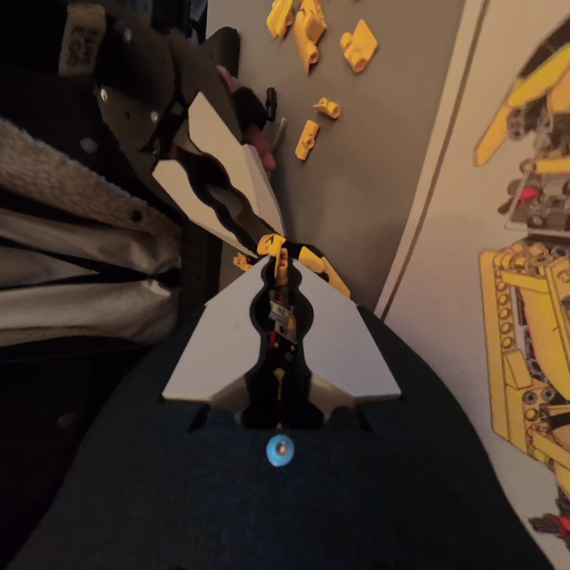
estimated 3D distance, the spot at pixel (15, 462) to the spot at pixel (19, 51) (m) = 0.31
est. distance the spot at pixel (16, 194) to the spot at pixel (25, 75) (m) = 0.13
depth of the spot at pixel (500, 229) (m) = 0.09
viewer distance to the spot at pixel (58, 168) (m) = 0.25
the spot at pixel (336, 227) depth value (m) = 0.16
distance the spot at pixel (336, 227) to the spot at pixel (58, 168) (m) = 0.29
